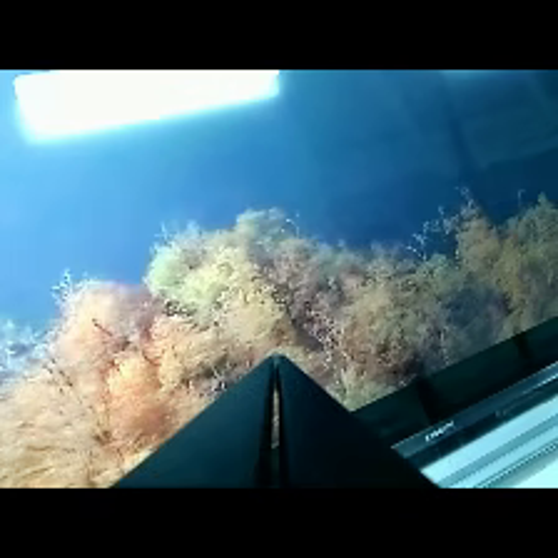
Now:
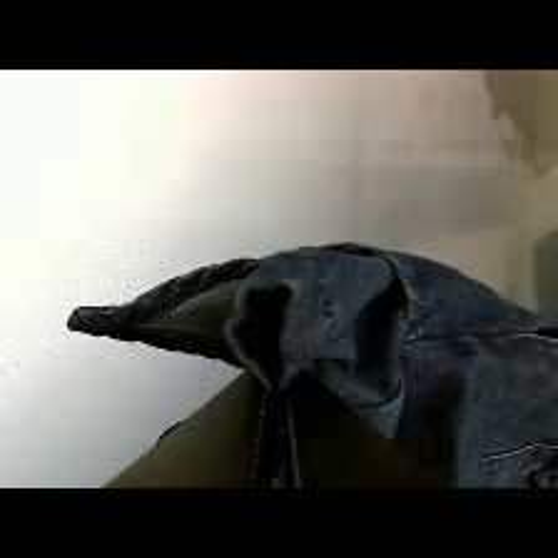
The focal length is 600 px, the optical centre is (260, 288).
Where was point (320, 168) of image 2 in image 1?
out of view
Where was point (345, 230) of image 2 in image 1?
out of view
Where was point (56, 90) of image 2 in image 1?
out of view
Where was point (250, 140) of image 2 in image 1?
out of view
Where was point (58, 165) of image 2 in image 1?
out of view
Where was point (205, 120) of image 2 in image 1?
out of view
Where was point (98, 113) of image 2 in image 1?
out of view
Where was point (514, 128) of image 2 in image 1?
out of view
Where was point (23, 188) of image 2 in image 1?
out of view
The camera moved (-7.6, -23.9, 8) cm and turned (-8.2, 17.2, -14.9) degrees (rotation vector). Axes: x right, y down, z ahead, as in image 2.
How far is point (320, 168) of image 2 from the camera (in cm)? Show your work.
Same point in image 1: out of view, so can't triangulate
Depth by eye ≈ 29.6 cm
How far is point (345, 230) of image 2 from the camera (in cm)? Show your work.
Same point in image 1: out of view, so can't triangulate
Depth by eye ≈ 31.4 cm
